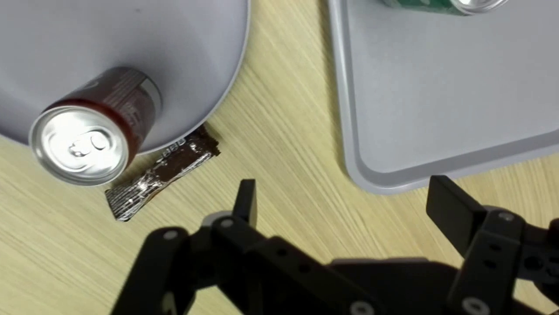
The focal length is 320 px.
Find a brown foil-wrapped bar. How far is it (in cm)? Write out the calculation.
Location: (193, 150)
Endpoints: (111, 209), (212, 138)
Size in pixels = √((212 - 111)² + (209 - 138)²) = 123 px
True size ≈ 12.3 cm
Distance from the camera = focal length · true size / size in pixels = 320 · 12.3 / 123 = 32.0 cm
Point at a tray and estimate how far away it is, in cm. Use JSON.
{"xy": [447, 78], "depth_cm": 32.3}
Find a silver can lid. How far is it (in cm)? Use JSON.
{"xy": [78, 145], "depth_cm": 19.5}
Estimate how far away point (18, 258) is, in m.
0.358
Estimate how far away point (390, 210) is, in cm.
38.6
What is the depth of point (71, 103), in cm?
18.8
